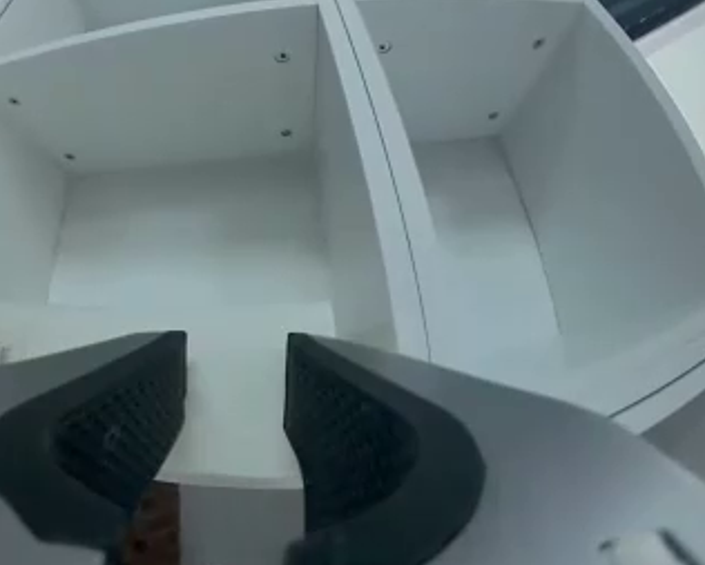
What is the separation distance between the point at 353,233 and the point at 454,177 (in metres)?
0.288

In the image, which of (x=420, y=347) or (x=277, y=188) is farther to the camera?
(x=277, y=188)

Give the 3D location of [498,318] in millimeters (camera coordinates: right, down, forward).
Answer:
(180, 49, 446)

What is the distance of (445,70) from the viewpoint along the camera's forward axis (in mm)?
327

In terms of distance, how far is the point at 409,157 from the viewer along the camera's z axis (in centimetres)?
19.3

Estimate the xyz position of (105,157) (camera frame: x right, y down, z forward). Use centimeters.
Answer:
(-32.1, -15.1, 34.2)

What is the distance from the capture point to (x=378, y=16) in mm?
237

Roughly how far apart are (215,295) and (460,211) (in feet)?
1.095

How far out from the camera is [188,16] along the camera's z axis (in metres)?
0.193

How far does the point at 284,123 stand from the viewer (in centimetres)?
36.1

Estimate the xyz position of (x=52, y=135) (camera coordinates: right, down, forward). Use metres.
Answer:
(-0.358, -0.160, 0.272)

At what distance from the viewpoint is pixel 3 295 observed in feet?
0.847

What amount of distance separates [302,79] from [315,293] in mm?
240

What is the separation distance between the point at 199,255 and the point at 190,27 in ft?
0.880

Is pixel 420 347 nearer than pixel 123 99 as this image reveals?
Yes

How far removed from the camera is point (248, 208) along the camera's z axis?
1.338 ft

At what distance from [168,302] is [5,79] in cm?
32.0

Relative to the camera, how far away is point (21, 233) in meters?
0.278

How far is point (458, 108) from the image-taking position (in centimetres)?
40.4

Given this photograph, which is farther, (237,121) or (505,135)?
(505,135)

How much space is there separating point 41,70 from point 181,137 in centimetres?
18.2
